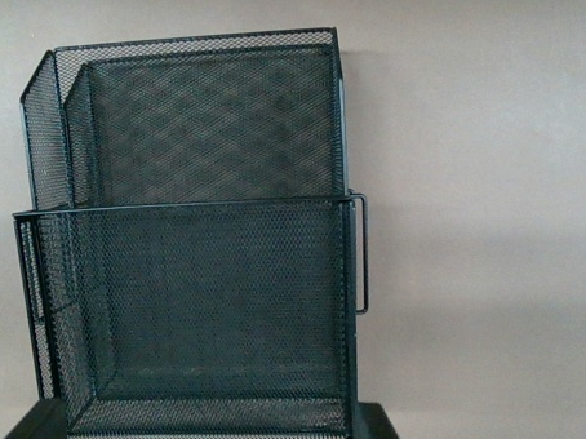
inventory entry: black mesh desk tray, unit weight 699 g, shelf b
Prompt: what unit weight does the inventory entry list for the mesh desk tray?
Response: the entry lists a unit weight of 699 g.

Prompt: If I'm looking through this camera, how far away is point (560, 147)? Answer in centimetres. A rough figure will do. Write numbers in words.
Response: fifty centimetres

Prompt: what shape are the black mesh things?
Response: they're rectangular, with raised sides.

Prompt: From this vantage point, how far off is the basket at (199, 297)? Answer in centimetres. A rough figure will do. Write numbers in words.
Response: fifty centimetres

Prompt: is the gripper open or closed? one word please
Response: open

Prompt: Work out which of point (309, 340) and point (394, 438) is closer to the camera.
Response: point (394, 438)

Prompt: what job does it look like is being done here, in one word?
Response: stacking

